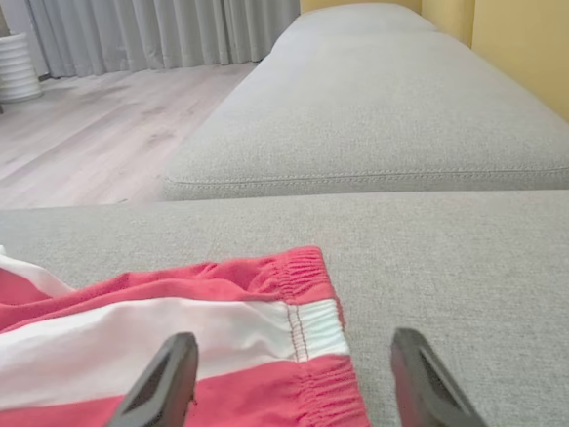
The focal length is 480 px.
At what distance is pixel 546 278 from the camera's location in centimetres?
26.3

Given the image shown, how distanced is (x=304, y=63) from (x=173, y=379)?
1.038 m

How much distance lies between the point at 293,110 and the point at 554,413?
0.596 metres

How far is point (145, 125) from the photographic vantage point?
2328 mm

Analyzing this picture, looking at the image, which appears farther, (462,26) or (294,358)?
(462,26)

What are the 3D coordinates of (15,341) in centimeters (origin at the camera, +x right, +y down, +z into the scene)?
(-9.8, 4.6, 16.8)

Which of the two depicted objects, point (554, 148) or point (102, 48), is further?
point (102, 48)

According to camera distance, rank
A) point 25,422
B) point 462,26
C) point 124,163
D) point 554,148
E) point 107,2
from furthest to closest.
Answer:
1. point 107,2
2. point 124,163
3. point 462,26
4. point 554,148
5. point 25,422

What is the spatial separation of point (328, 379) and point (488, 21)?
1.332 m

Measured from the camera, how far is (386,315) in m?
0.240

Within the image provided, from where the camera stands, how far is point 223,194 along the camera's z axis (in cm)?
59.9

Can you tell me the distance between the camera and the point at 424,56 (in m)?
1.030

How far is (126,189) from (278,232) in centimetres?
134.8

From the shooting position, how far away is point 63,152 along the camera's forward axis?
2030 millimetres

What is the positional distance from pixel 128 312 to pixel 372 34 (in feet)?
4.536

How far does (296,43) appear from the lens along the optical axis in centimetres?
143.3

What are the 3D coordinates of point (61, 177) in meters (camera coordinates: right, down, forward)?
(-0.786, -0.123, 1.754)

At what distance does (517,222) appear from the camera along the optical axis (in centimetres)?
33.5

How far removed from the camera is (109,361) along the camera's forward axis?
6.50 inches

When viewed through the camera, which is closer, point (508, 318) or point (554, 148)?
point (508, 318)

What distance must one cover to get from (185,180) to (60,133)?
1.985 metres

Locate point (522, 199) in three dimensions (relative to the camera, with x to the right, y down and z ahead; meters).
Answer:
(0.185, -0.010, 0.380)

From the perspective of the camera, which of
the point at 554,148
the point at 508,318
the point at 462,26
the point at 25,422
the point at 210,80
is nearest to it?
the point at 25,422
